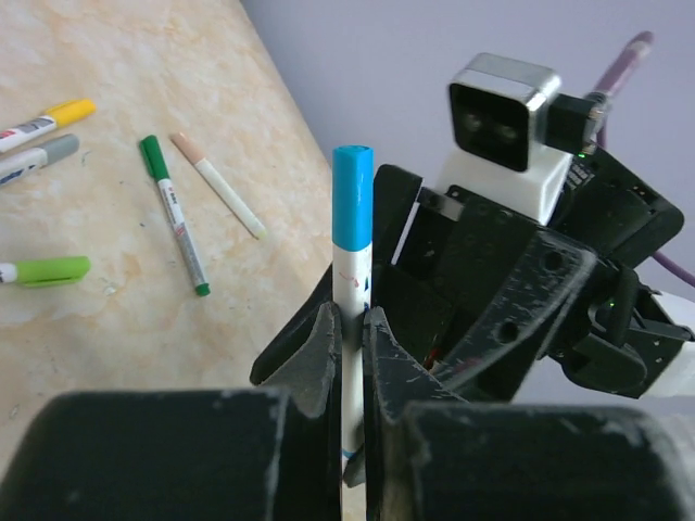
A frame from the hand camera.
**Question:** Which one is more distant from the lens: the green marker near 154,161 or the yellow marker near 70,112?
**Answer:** The green marker

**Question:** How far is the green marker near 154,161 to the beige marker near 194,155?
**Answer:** 56 millimetres

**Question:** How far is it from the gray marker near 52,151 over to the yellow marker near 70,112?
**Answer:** 42 millimetres

